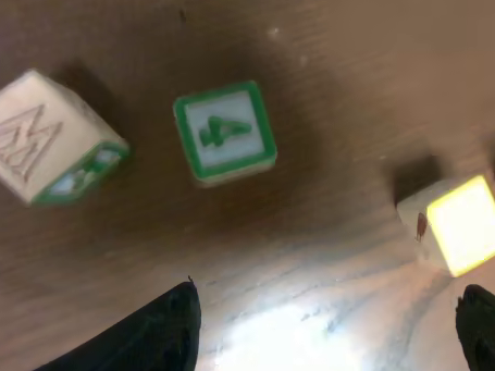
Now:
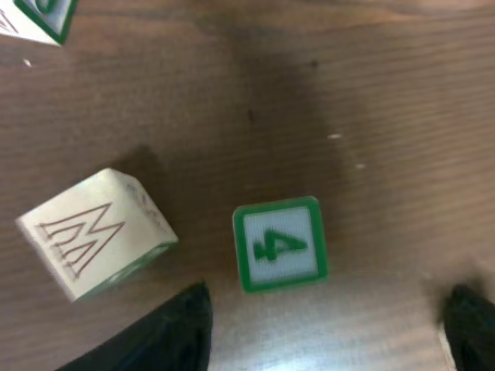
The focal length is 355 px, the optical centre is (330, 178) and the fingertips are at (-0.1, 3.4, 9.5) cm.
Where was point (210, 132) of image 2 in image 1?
[141, 36]
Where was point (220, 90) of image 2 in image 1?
out of view
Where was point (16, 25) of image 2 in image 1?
out of view
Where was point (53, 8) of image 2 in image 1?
out of view
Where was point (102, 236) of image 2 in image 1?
[42, 138]
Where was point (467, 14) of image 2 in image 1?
out of view
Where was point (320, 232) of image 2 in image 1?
[263, 114]
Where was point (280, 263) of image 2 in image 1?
[227, 148]
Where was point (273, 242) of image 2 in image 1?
[218, 128]
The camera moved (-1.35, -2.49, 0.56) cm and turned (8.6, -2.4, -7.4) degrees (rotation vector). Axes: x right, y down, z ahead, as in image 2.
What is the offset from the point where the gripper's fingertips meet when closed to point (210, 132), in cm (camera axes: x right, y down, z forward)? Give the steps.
In image 1: (141, 36)
Lens distortion: small
With the camera's turn undone = (141, 36) rotated by (-8.6, 2.4, 7.4) degrees = (184, 76)
Disparity in y = 76 - 132 = -56 px
Pixels from centre = 76 - 178 = -102 px
Depth = (focal length * move down - pixels from centre * move ahead) / disparity = (355 * (-2.49) - (-102) * 0.56) / (-56) = (-883.95 - (-57.12)) / (-56) = -826.83 / (-56) = 14.8 cm
Right of the camera = (x - centre x) * depth / focal length = (210 - 330) * 14.8 / 355 = -5.0 cm
Down from the camera = (y - centre y) * depth / focal length = (132 - 178) * 14.8 / 355 = -1.9 cm
Offset = (right, down, depth) - fingertips = (-5.0, -1.9, 14.8) - (-0.1, 3.4, 9.5) = (-4.9, -5.3, 5.3) cm
If I closed now, would that point be between the fingertips? no
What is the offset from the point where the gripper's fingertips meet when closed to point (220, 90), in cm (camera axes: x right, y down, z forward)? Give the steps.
In image 1: out of view, so can't triangulate
Depth by eye: about 15.3 cm
Right of the camera = (x - centre x) * depth / focal length = (220 - 330) * 15.3 / 355 = -4.7 cm
Down from the camera = (y - centre y) * depth / focal length = (90 - 178) * 15.3 / 355 = -3.8 cm
Offset = (right, down, depth) - fingertips = (-4.7, -3.8, 15.3) - (-0.1, 3.4, 9.5) = (-4.6, -7.2, 5.8) cm
If I closed now, would that point be between the fingertips? no
